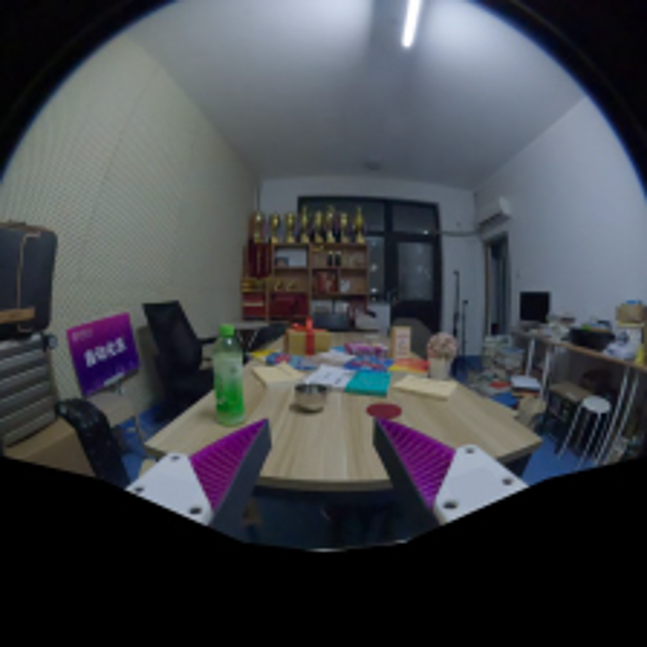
### The long wooden table at (319, 440) is how far from the camera? Answer in a sentence.
The photo places the long wooden table at (319, 440) at a depth of 1.5 feet.

### Locate the green bottle and estimate the distance from the camera (feet).
(229, 376), 1.5 feet

